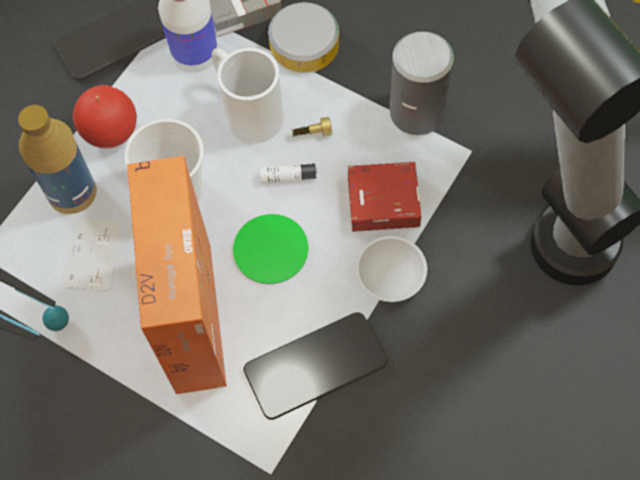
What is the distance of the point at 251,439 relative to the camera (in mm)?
1102

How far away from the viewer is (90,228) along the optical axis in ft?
3.966

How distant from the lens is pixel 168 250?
96.6 cm

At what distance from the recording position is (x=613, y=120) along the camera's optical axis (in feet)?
2.568

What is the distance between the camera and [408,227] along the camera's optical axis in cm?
119.6

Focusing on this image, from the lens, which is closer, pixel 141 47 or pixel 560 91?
pixel 560 91

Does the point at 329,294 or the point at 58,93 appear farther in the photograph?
the point at 58,93

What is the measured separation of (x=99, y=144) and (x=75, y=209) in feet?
0.262

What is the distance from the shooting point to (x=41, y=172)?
112.7 cm

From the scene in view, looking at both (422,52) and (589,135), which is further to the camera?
(422,52)

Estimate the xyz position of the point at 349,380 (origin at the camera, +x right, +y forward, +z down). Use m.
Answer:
(0.031, 1.118, 0.149)

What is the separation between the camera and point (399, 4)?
132.9 cm

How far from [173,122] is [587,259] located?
475 millimetres

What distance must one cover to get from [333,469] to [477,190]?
362 mm

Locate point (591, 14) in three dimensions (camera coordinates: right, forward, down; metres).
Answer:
(0.197, 0.764, -0.163)

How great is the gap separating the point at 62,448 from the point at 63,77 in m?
0.463

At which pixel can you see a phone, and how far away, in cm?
(314,365), 112.5 cm

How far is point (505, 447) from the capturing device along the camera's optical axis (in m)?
1.092

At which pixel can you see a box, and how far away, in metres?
(175, 275), 0.956 metres
